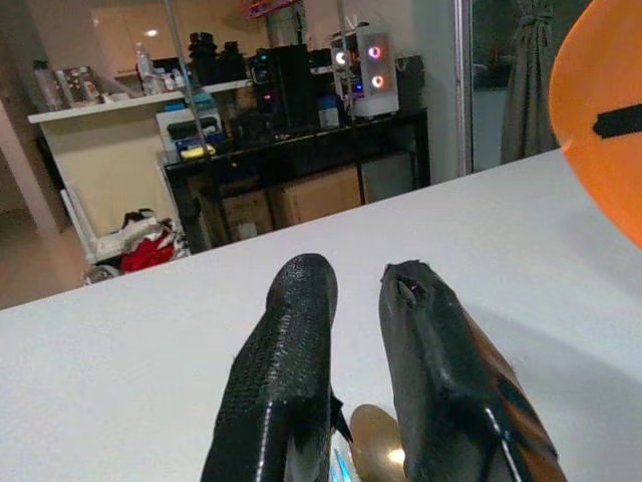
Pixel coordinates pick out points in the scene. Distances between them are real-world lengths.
A straight line from the spot at pixel x=390, y=285 to the spot at pixel x=551, y=453 would be 0.040 m long.
Between the spot at pixel x=602, y=64 and the spot at pixel x=551, y=453, the more distant from the lens is the spot at pixel x=602, y=64.
The distance from the spot at pixel x=602, y=64 to the spot at pixel x=318, y=373 is 0.278 m.
The photo places the spot at pixel x=318, y=373 at a depth of 0.064 m.
The straight-line distance between the spot at pixel x=537, y=357 and the spot at pixel x=564, y=72 is 0.211 m.
Of the two, the spot at pixel x=547, y=312 and the spot at pixel x=390, y=285, the farther is the spot at pixel x=547, y=312.
